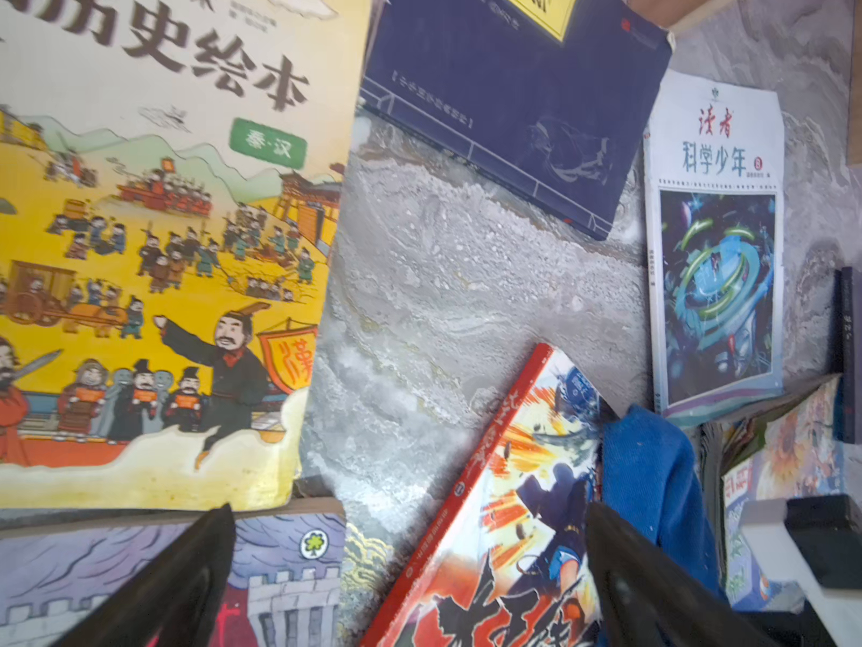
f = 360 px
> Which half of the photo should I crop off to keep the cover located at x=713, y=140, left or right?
Left.
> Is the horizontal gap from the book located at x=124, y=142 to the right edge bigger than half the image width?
Yes.
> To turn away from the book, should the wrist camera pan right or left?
Right.
